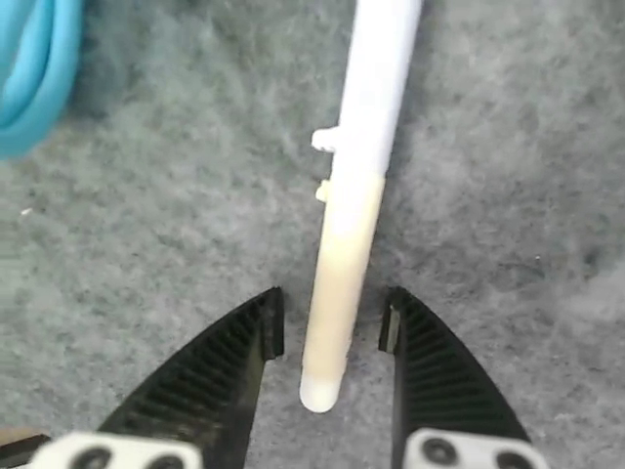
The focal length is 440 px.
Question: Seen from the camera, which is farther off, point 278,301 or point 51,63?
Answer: Point 278,301

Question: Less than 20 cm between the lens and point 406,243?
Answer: Yep

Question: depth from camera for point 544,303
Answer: 11.9 cm

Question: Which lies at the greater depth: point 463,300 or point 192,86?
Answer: Point 463,300

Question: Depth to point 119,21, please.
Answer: 9.2 cm

